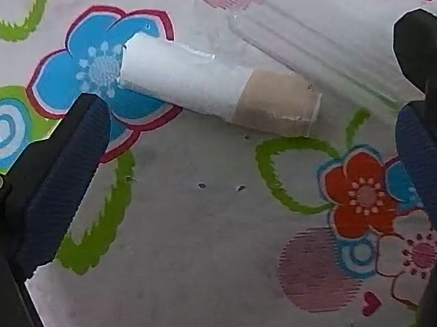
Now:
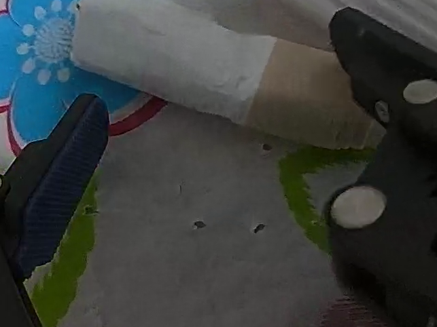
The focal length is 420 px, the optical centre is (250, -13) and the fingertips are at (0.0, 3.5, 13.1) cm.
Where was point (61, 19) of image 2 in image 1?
[108, 56]
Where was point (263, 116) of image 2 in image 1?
[246, 117]
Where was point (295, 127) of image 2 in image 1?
[268, 124]
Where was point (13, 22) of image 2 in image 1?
[71, 57]
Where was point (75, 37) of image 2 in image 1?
[123, 68]
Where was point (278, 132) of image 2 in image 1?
[256, 127]
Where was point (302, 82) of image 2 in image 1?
[274, 95]
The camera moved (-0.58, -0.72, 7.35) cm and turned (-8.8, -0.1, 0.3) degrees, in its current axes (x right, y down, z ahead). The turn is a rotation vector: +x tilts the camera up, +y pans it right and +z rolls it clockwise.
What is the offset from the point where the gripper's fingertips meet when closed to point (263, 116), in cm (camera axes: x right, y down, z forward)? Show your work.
In image 1: (246, 117)
Lens distortion: small
With the camera's turn undone = (246, 117) rotated by (8.8, 0.1, -0.3) degrees = (247, 49)
Parallax in y = 49 - 116 = -67 px
Pixels from centre = 49 - (-13) = 62 px
Depth = (focal length · move down - pixels from centre · move ahead) / parallax = (420 · (-0.72) - 62 · 7.35) / (-67) = (-302.4 - 455.7) / (-67) = -758.1 / (-67) = 11.3 cm
Right of the camera = (x - centre x) · depth / focal length = (263 - 250) · 11.3 / 420 = 0.3 cm
Down from the camera = (y - centre y) · depth / focal length = (116 - (-13)) · 11.3 / 420 = 3.5 cm
From the fingertips = (right, down, depth) - fingertips = (0.3, 3.5, 11.3) - (0.0, 3.5, 13.1) = (0.3, 0.0, -1.8) cm
Between the fingers? yes
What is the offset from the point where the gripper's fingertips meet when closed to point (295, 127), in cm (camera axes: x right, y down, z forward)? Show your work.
In image 1: (268, 124)
Lens distortion: small
With the camera's turn undone = (268, 124) rotated by (8.8, 0.1, -0.3) degrees = (269, 55)
Parallax in y = 55 - 127 = -72 px
Pixels from centre = 55 - (-13) = 68 px
Depth = (focal length · move down - pixels from centre · move ahead) / parallax = (420 · (-0.72) - 68 · 7.35) / (-72) = (-302.4 - 499.8) / (-72) = -802.2 / (-72) = 11.1 cm
Right of the camera ≈ 1.3 cm
Down from the camera ≈ 3.9 cm
From the fingertips = (right, down, depth) - fingertips = (1.3, 3.9, 11.1) - (0.0, 3.5, 13.1) = (1.3, 0.4, -2.0) cm
Between the fingers? yes
